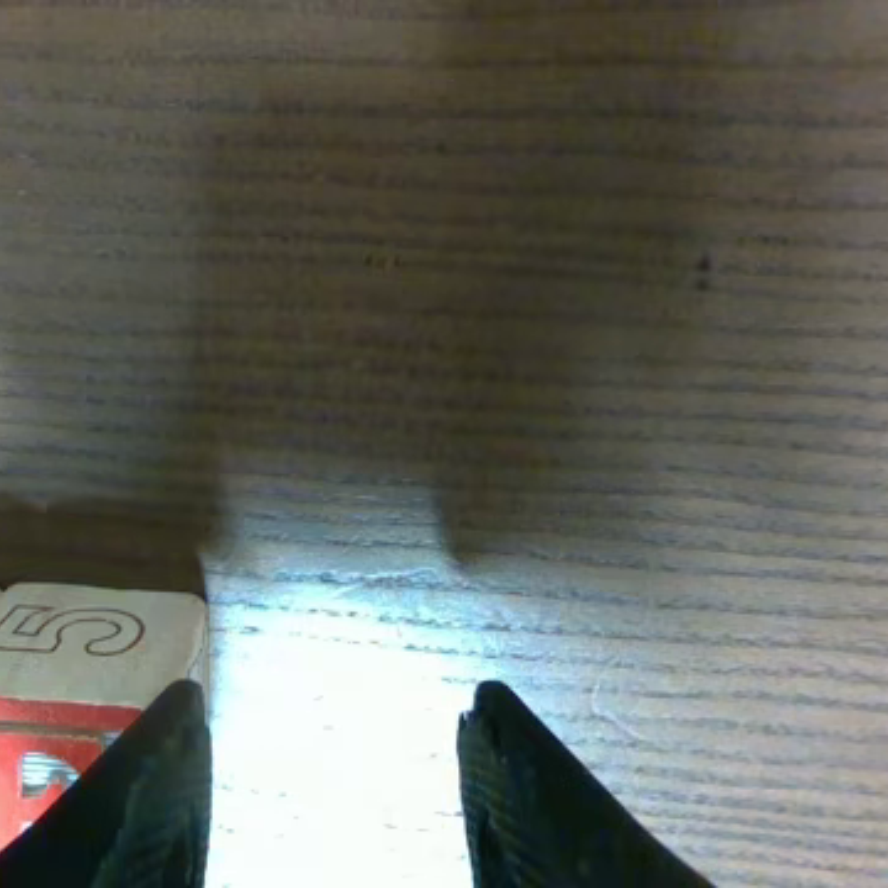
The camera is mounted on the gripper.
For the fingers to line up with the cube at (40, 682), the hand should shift 3.3 centimeters to the left.
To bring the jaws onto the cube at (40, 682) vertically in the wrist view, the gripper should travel 0.5 centimeters up.
